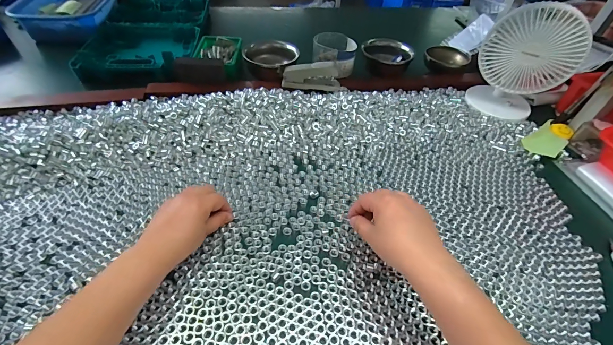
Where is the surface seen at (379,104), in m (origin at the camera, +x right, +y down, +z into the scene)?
(0.147, -0.137, 0.610)

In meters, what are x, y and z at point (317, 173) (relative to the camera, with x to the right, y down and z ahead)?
(0.018, 0.002, 0.501)

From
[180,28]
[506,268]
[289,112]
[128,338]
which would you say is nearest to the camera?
[128,338]

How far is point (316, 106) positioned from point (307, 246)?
29.0 centimetres

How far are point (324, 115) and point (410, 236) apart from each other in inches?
13.26

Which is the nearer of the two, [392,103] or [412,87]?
[392,103]

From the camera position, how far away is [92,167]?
18.98 inches

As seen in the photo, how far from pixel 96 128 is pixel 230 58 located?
0.314 meters

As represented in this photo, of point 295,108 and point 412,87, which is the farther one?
point 412,87

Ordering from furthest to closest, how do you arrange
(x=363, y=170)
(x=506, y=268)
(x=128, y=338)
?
(x=363, y=170)
(x=506, y=268)
(x=128, y=338)

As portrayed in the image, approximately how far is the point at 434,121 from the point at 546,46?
0.751ft

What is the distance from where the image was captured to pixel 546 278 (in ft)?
1.275

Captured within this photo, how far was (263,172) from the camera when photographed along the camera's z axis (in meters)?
0.499

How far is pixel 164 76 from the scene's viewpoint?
676mm

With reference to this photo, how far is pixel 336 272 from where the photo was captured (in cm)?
38.1

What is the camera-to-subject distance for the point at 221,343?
319 mm

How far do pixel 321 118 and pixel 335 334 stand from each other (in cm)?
37.7

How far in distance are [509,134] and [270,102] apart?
0.479m

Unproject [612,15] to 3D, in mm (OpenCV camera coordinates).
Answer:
(812, -418, 800)

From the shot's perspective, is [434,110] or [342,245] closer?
[342,245]

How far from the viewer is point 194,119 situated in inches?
20.71

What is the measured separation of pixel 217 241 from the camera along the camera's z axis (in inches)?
15.98

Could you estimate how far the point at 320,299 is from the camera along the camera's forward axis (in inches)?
14.05
